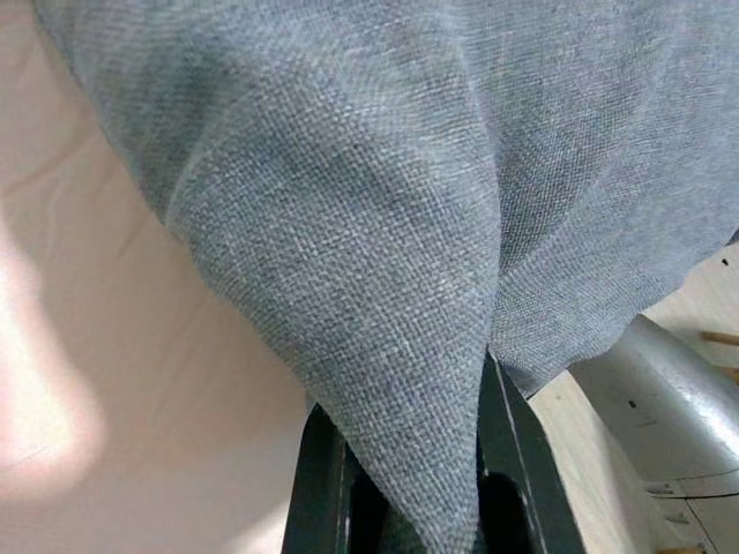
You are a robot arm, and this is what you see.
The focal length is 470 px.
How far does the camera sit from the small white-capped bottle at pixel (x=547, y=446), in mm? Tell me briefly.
The camera can't see the small white-capped bottle from here.
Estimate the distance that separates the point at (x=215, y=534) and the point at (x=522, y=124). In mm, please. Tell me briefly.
A straight line from the point at (x=215, y=534) to the point at (x=522, y=124) would be 136mm long.
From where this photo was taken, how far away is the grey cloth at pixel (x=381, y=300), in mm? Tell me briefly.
In this image, the depth of the grey cloth at pixel (x=381, y=300) is roughly 62mm.
